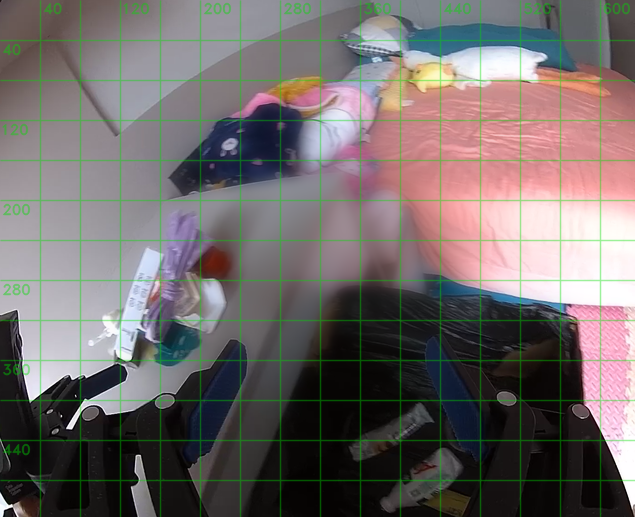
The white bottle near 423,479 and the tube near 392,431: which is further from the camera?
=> the tube
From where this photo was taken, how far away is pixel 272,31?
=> around 0.859 meters
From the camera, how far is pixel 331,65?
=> around 1.251 meters
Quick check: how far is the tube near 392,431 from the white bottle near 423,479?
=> around 0.096 meters
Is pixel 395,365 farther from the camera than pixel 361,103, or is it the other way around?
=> pixel 361,103
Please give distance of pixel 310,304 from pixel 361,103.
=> around 0.804 meters
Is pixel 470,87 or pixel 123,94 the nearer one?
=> pixel 123,94
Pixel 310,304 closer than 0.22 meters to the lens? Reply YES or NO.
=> NO
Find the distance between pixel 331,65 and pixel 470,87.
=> around 0.720 meters
